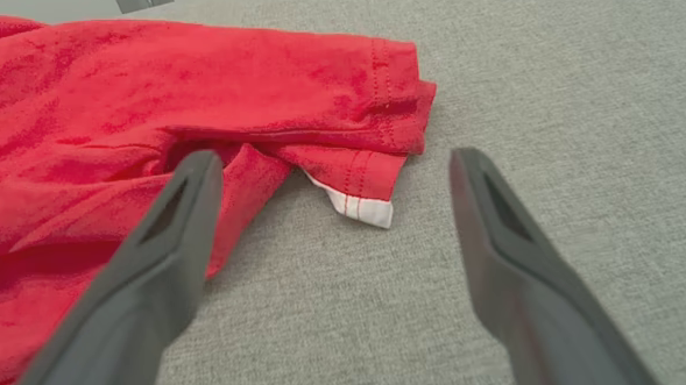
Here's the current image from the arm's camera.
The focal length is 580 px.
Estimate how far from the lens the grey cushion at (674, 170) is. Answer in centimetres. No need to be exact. 22
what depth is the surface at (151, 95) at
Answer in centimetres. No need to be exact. 23
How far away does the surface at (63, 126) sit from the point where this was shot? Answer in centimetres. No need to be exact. 23
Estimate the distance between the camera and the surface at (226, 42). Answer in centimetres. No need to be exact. 24
